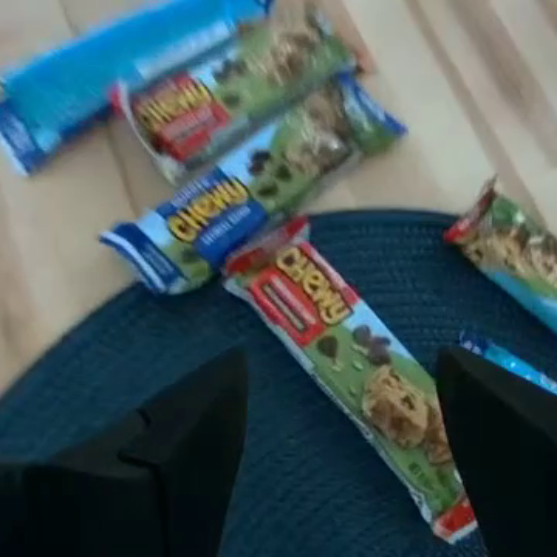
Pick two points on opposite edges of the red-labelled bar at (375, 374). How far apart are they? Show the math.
Actual size ~ 3.2 cm
Endpoints: (338, 406), (405, 349)
Size in pixels = sqrt((405 - 338)**2 + (406 - 349)**2) = 88 px
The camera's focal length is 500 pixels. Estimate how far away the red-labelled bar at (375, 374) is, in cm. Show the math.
Distance from the camera = focal length * actual size / size in pixels = 500 * 3.2 / 88 = 18.2 cm
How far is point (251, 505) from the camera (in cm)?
16.9
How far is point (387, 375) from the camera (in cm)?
17.8
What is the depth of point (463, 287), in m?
0.21
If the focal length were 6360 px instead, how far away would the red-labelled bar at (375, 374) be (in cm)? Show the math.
Distance from the camera = focal length * actual size / size in pixels = 6360 * 3.2 / 88 = 231.3 cm
